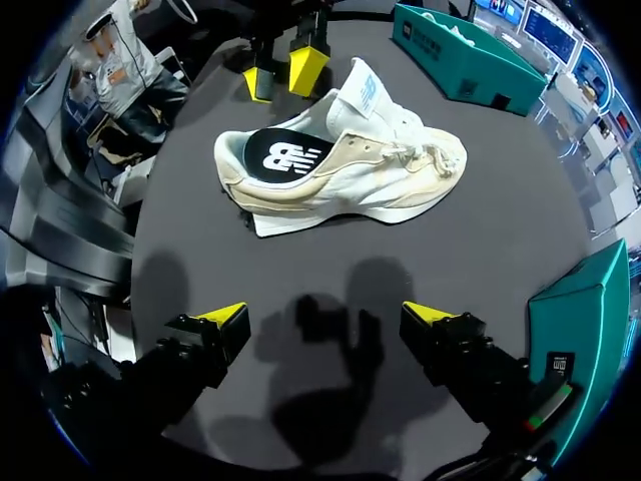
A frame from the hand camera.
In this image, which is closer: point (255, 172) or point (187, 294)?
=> point (255, 172)
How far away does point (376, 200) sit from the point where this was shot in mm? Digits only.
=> 204
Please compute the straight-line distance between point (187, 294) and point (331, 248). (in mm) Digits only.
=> 198
